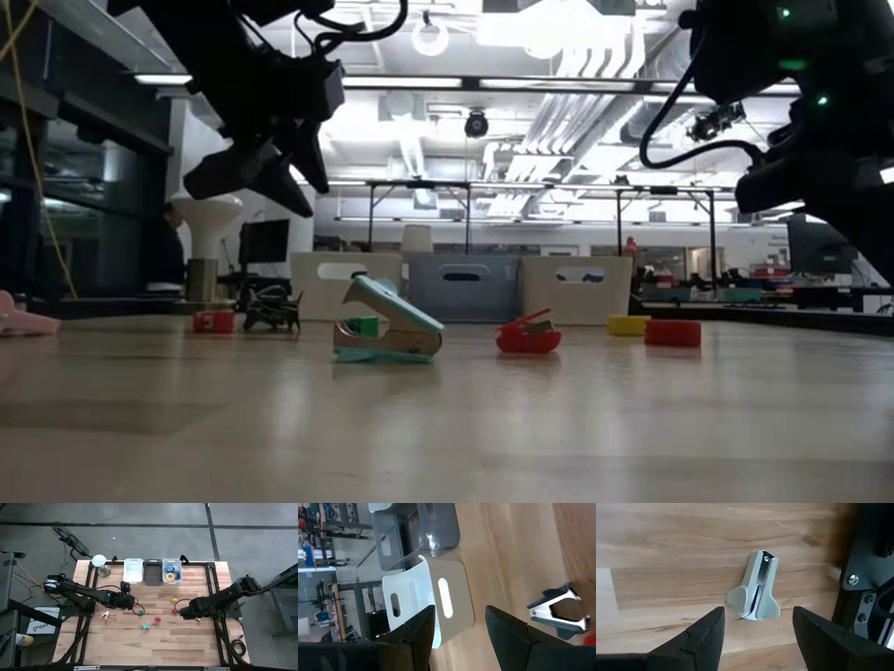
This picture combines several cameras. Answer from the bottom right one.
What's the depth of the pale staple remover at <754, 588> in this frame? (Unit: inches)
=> Estimated at 6.3 inches.
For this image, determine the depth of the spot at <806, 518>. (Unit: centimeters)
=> Looks like 16.8 centimeters.
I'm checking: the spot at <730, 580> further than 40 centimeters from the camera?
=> no
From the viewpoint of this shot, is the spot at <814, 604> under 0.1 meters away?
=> no
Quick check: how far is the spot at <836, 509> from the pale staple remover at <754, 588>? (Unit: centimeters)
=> Around 11.2 centimeters, point to point.
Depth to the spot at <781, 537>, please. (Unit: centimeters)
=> Somewhere near 16.8 centimeters.
